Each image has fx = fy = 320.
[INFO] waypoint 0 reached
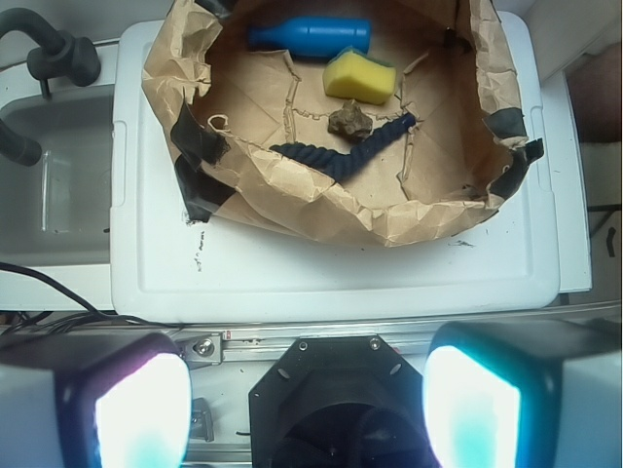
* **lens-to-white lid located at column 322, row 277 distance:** 285 millimetres
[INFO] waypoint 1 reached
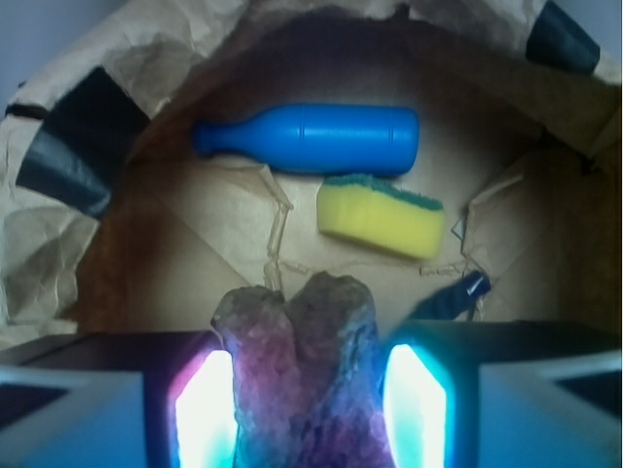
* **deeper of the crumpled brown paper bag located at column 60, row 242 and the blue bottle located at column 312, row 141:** The blue bottle
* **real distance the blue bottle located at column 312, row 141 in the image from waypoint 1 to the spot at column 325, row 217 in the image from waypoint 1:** 41 millimetres
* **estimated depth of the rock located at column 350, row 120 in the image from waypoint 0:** 275 millimetres
